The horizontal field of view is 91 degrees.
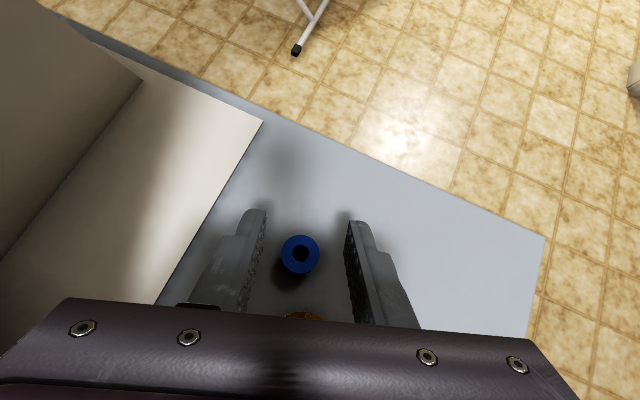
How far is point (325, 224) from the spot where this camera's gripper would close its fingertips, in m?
0.036

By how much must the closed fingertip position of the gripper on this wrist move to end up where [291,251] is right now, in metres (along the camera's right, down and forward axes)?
(-0.009, 0.013, 0.018)

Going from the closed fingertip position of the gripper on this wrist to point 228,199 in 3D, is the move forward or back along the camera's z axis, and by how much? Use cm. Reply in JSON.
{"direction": "forward", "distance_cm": 3.3}

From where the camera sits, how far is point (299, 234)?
19.4 cm

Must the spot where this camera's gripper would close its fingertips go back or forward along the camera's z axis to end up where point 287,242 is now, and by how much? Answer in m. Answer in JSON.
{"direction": "forward", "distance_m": 0.020}

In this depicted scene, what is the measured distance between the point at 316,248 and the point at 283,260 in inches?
0.79

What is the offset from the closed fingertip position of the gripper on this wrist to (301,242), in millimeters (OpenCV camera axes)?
(-3, 8, 21)

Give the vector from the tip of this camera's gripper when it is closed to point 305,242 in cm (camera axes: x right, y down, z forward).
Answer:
(-0.1, 0.8, 2.1)

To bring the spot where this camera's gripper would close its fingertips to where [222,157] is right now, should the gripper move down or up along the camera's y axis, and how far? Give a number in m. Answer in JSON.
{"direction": "up", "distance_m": 0.043}

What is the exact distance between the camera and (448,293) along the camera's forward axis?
7.60 inches

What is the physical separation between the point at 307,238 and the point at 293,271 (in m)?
0.020

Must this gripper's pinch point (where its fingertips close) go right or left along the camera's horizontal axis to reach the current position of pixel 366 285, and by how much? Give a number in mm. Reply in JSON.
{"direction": "right", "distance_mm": 24}

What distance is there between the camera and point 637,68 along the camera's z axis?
1273 mm

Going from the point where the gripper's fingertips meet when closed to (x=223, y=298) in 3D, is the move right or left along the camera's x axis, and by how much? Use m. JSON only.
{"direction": "left", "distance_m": 0.021}

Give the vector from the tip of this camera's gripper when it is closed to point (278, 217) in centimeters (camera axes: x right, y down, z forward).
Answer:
(-1.8, -0.6, 3.3)

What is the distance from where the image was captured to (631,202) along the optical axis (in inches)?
44.35

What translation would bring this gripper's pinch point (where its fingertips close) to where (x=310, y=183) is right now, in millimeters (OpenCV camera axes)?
(1, -27, 42)

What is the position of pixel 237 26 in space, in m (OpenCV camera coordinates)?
(-0.303, -0.637, 1.167)

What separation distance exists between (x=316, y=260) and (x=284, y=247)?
20 mm

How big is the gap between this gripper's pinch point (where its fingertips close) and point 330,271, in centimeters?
4.0
